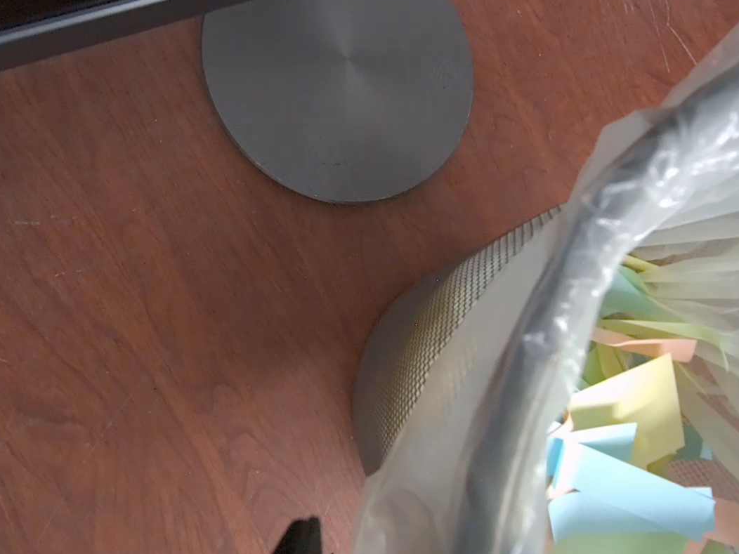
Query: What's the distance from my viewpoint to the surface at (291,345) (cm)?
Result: I'd estimate 32.0 centimeters.
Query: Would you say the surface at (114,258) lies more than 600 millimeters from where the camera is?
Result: no
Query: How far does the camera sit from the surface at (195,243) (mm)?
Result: The surface at (195,243) sits about 312 millimeters away.
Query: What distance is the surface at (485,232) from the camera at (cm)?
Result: I'd say 35.2 centimeters.
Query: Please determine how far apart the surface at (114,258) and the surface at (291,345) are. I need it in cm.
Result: Approximately 11.9 centimeters.
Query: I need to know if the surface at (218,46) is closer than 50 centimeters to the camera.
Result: yes
